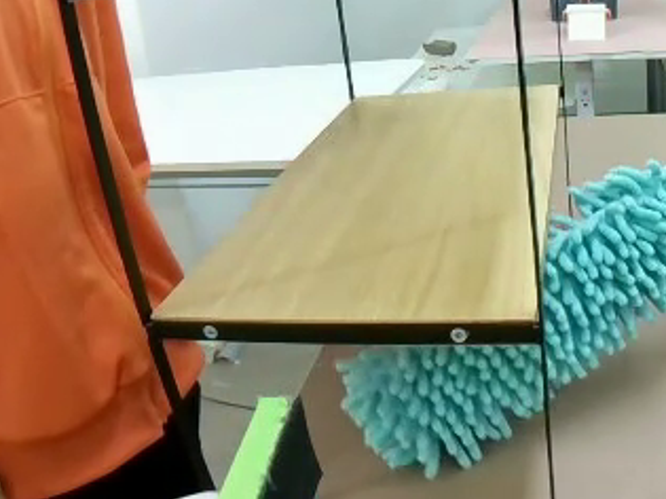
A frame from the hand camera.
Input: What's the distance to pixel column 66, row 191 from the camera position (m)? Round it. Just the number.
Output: 0.61
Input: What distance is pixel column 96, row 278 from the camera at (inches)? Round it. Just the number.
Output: 25
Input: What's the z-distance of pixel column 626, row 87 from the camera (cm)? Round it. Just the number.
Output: 255
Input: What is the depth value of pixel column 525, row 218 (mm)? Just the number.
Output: 423
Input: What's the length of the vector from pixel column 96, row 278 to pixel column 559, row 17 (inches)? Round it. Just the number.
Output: 72
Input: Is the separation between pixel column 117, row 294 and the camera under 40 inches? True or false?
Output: true
